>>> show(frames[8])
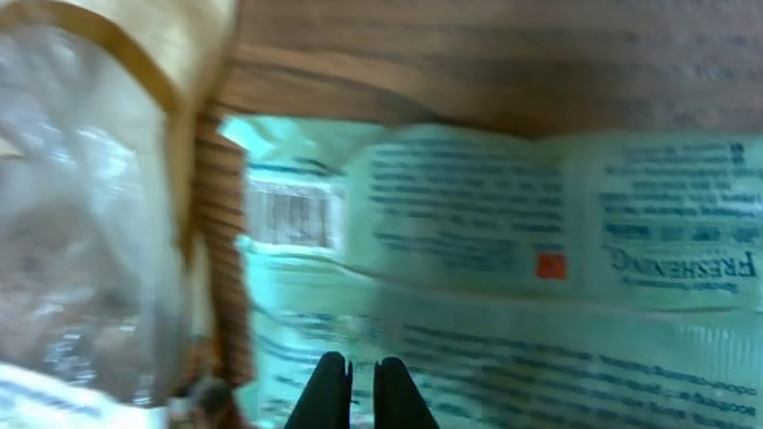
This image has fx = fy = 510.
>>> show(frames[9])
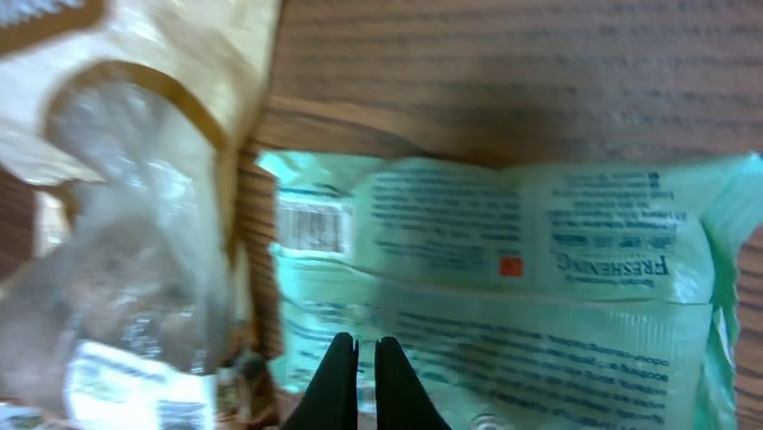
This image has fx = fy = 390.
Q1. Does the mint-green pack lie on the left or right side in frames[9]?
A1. right

